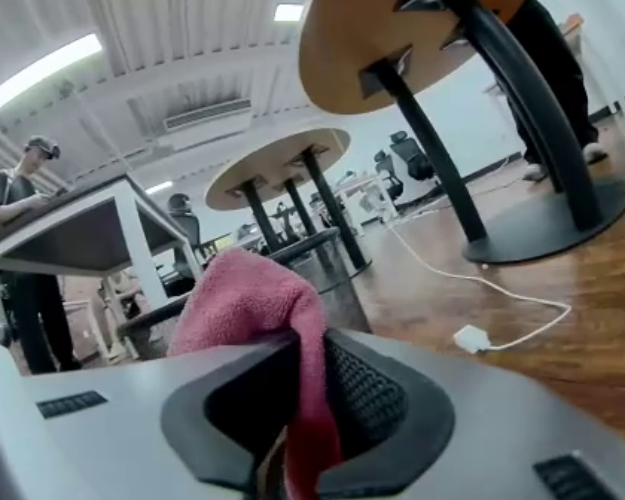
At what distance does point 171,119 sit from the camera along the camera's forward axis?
2.681m

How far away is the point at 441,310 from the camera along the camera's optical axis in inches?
18.05

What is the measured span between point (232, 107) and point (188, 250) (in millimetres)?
2627

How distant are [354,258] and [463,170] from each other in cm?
272.2

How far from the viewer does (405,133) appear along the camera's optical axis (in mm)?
3186

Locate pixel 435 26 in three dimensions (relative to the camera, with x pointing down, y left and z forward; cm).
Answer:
(-72.6, -41.4, 46.6)

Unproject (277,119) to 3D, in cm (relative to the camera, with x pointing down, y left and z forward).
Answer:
(-271.1, 74.7, 417.7)

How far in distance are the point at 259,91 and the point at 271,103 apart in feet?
1.720

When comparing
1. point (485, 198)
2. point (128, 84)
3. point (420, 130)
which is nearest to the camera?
point (420, 130)

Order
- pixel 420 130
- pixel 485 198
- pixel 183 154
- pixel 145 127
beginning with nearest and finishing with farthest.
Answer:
pixel 420 130 < pixel 485 198 < pixel 145 127 < pixel 183 154

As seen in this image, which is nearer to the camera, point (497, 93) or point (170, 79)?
point (497, 93)

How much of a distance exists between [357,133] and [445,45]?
150.82 inches

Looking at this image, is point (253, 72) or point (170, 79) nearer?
point (170, 79)

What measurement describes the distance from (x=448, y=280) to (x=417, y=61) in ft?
2.750

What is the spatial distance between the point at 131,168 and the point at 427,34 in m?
4.504

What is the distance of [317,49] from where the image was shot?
1.512ft

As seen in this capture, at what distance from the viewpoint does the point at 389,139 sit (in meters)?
3.558

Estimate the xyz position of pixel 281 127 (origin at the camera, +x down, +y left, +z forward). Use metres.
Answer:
(-2.616, 0.666, 4.328)

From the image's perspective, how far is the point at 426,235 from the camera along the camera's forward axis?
46.85 inches

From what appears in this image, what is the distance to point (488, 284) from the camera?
428mm

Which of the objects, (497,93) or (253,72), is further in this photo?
(253,72)

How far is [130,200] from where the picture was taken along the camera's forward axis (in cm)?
63.1

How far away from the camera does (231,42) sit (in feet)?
6.831
